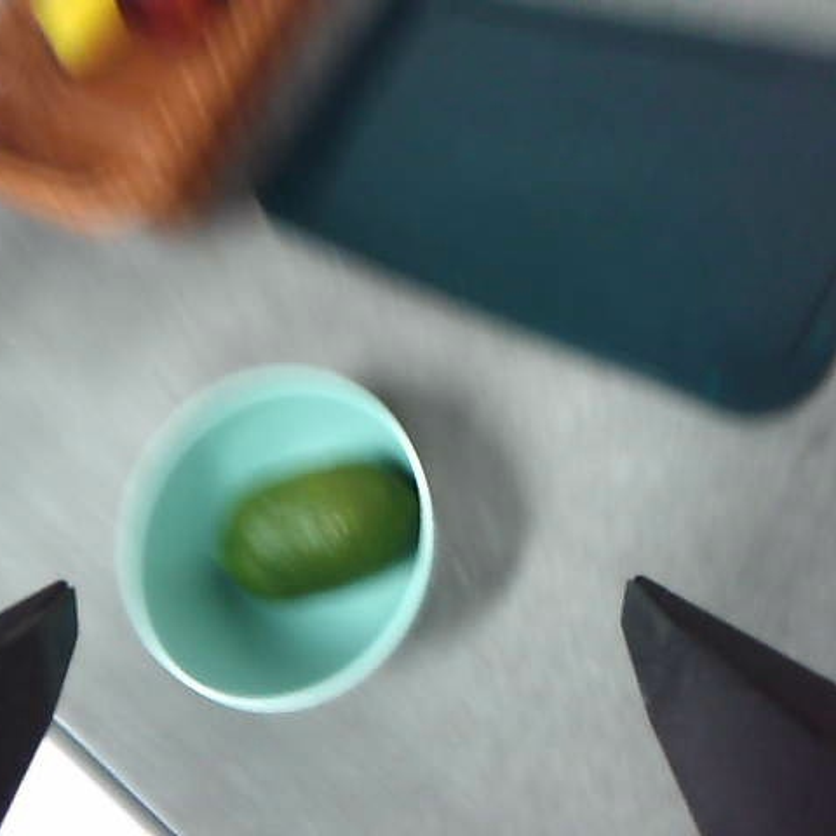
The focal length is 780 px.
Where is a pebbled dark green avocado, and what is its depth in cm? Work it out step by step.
Location: (310, 532)
Endpoints: (305, 475), (333, 586)
Size in pixels = √((333 − 305)² + (586 − 475)²) = 114 px
True size ≈ 4.1 cm
Depth = focal length × true size ÷ size in pixels = 780 × 4.1 ÷ 114 = 28.1 cm
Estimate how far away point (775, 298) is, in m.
0.288
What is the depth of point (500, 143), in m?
0.348
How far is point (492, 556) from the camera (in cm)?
30.0
